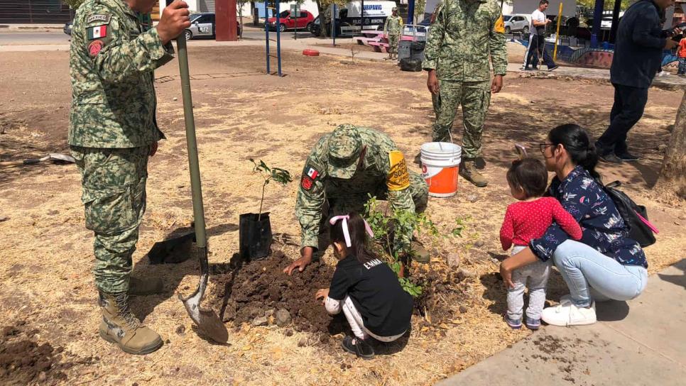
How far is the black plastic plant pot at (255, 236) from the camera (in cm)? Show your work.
Edge pixels: (254, 213), (254, 259)
Real span ≈ 34.8 cm
Span in the image = 259 − 213 = 46 px
Focal length ≈ 540 px
Depth = focal length × real span ÷ span in the image = 540 × 34.8 ÷ 46 = 408.5 cm
